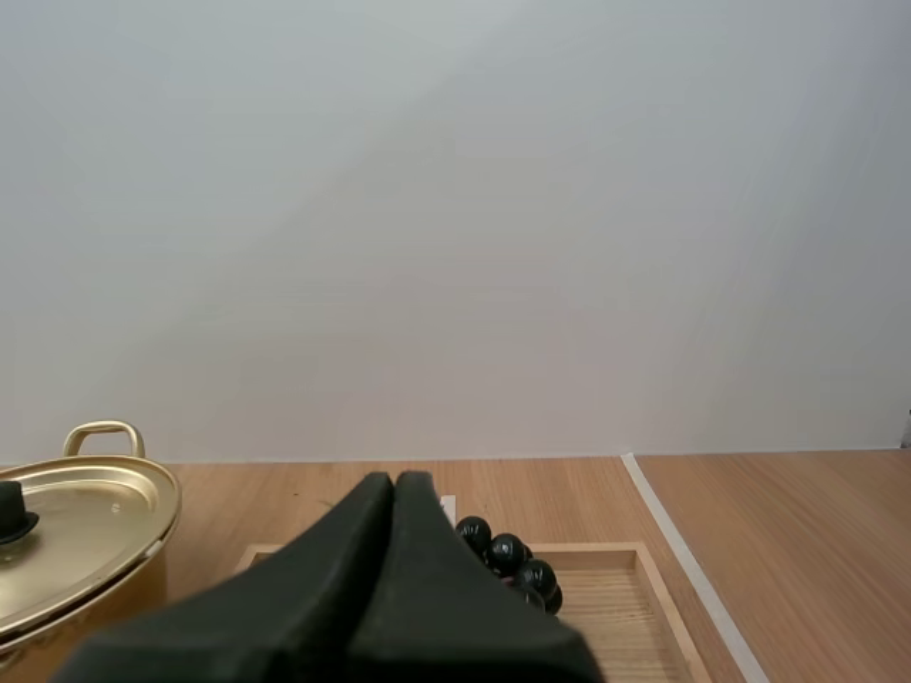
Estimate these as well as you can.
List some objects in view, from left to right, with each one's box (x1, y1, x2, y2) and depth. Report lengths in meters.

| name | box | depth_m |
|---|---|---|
| gold metal pot | [0, 421, 181, 683] | 0.283 |
| wooden tray | [236, 542, 710, 683] | 0.334 |
| shiny black ball | [456, 517, 491, 558] | 0.302 |
| shiny black ball | [487, 534, 525, 576] | 0.291 |
| shiny black ball | [515, 559, 558, 600] | 0.280 |

